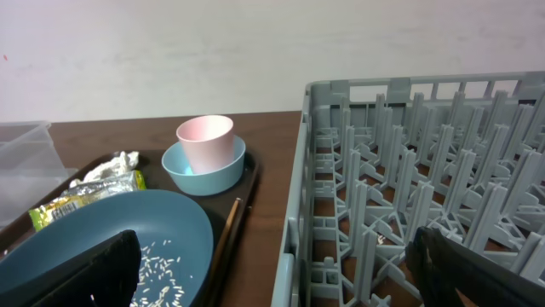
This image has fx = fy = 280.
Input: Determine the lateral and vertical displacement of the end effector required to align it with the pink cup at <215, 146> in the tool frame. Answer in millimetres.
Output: To center the pink cup at <215, 146> on the tool axis, the gripper moves 71 millimetres left and 66 millimetres down.
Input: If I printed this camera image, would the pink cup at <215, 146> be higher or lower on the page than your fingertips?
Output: In the camera image, the pink cup at <215, 146> appears higher than the fingertips.
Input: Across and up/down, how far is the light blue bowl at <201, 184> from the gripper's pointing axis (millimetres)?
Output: Move the gripper 91 millimetres left and 117 millimetres down.
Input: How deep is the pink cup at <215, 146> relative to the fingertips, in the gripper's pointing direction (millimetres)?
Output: 247 millimetres ahead.
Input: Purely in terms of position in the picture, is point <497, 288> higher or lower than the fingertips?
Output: In the picture, point <497, 288> appears lower than the fingertips.
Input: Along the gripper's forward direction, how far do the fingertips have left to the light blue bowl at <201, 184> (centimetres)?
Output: About 23.8 centimetres along the axis.
